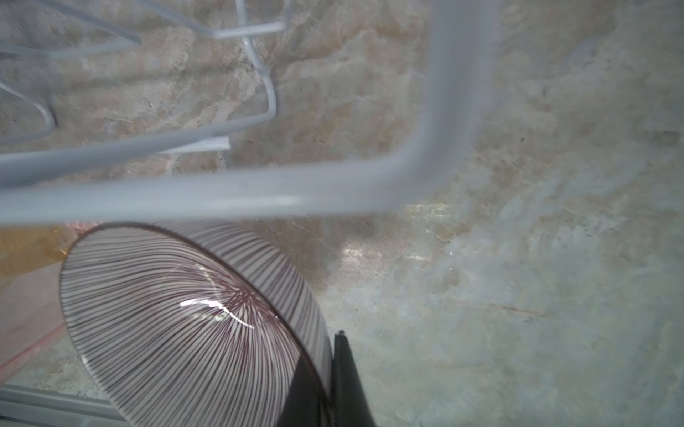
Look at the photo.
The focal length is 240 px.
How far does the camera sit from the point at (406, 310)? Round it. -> 0.15 metres.
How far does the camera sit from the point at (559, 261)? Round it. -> 0.13 metres.
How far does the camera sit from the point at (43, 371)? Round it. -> 0.24 metres.
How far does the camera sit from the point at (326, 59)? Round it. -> 0.12 metres.
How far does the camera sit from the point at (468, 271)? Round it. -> 0.14 metres.
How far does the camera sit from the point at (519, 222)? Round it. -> 0.13 metres.
